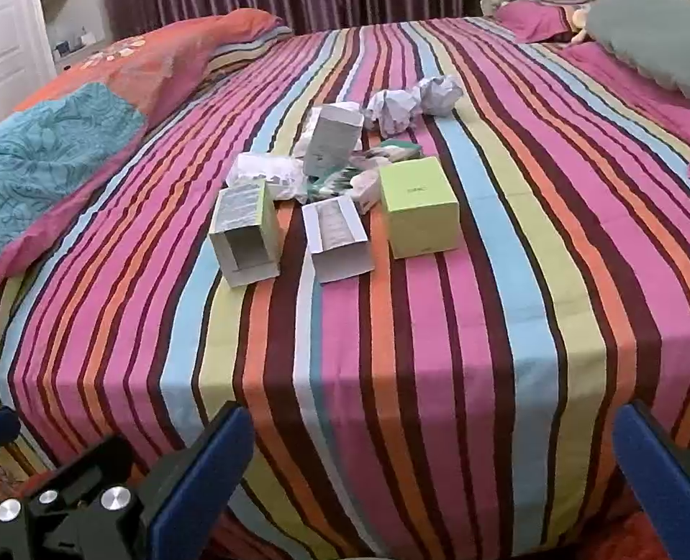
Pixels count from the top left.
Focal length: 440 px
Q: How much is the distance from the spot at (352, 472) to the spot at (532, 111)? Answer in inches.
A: 21.8 in
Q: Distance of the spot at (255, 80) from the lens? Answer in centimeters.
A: 97.4 cm
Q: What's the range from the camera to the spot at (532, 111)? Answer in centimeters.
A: 58.5 cm
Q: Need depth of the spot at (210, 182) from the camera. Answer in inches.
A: 22.2 in
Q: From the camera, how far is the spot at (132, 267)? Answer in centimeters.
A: 44.8 cm
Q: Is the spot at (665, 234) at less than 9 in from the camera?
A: nope
